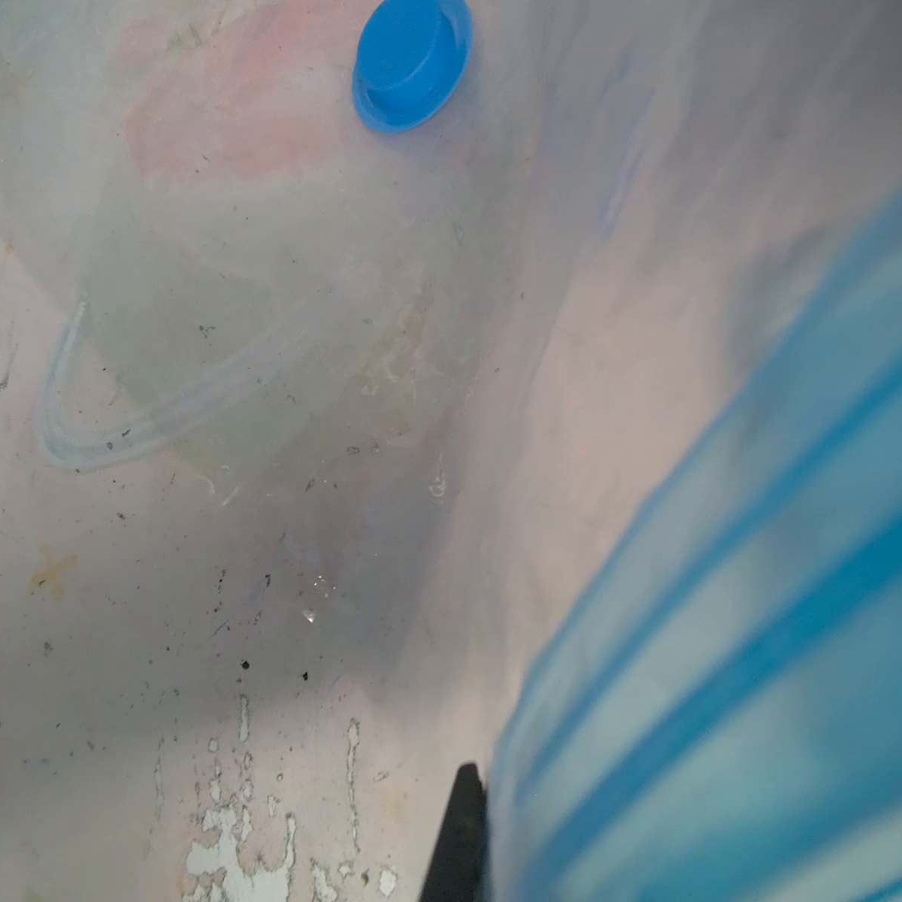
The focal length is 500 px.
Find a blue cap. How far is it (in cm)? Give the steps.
Location: (418, 35)
Edges: (355, 66), (465, 66)
Apparent size = 465 - 355 = 110 px
Physical size ≈ 4.1 cm
Depth = focal length × physical size / apparent size = 500 × 4.1 / 110 = 18.6 cm
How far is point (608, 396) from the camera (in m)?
0.177
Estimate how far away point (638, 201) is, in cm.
18.0
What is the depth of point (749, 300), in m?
0.170
